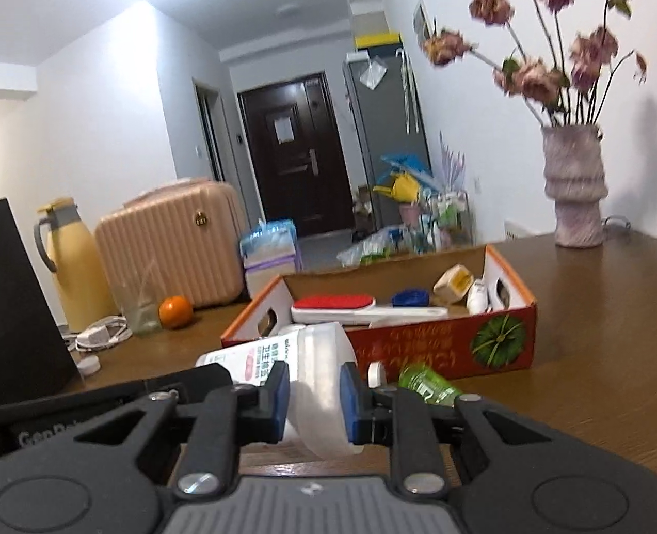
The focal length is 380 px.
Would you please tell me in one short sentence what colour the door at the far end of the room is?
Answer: The door is dark brown.
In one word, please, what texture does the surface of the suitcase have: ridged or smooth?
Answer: Ridged
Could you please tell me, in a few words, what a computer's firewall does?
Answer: Filters network traffic
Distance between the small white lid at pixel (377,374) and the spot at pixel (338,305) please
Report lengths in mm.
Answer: ~208 millimetres
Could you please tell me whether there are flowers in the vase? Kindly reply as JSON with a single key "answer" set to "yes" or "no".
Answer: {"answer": "yes"}
